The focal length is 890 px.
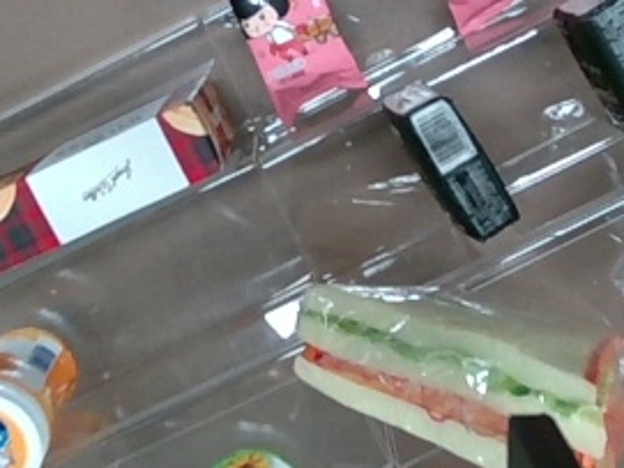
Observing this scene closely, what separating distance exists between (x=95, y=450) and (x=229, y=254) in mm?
158

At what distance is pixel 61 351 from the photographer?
1.599 ft

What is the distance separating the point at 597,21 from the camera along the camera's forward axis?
0.393 m

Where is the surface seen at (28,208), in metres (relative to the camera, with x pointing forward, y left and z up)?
(0.449, 0.143, 0.013)

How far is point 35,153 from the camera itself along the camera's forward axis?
0.552 m

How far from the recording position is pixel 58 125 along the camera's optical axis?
1.798 feet

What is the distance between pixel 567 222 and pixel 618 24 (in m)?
0.181

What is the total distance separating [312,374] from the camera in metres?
0.419

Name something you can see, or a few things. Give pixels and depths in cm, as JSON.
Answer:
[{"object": "long flat sandwich", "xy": [463, 370], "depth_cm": 35.9}]

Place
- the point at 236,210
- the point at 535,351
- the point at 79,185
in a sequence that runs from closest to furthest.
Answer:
the point at 535,351
the point at 79,185
the point at 236,210

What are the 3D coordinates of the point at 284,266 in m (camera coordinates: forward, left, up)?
(0.569, 0.018, -0.019)

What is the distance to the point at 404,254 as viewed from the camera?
0.570 m

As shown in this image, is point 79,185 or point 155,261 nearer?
point 79,185

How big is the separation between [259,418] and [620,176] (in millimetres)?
277

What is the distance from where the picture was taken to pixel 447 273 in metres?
0.572

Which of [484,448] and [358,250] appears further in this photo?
[358,250]

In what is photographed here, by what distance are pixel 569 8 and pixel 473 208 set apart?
0.110 metres

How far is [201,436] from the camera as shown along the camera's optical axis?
595mm
